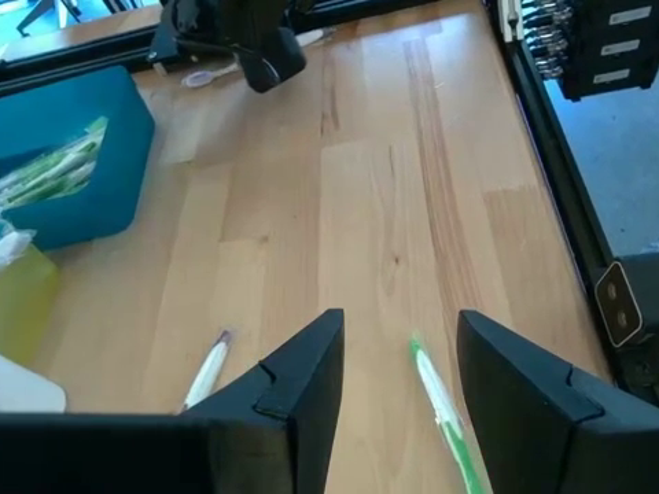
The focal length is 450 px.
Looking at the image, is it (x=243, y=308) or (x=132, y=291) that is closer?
(x=243, y=308)

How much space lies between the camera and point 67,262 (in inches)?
17.68

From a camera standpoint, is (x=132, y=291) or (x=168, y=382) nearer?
(x=168, y=382)

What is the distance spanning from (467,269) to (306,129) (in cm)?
23.1

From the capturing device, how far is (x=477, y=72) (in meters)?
0.45

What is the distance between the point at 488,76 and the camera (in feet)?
1.44

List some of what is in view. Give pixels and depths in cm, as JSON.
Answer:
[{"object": "green toothbrush", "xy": [444, 410], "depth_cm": 27.3}]

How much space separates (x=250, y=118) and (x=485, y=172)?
264mm

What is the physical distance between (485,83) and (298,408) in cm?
44.7

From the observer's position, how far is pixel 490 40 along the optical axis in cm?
46.8

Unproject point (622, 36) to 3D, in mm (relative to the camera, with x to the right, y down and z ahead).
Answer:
(372, -268, 538)

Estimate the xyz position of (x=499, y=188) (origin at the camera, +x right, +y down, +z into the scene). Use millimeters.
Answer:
(142, -49, 362)

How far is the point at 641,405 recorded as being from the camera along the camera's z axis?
0.06m

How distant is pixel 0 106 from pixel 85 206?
0.23 m

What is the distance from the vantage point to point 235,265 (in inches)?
15.42

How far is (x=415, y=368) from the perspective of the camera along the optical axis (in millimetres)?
301

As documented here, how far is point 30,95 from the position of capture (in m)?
0.52

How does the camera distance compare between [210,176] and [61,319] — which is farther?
[210,176]
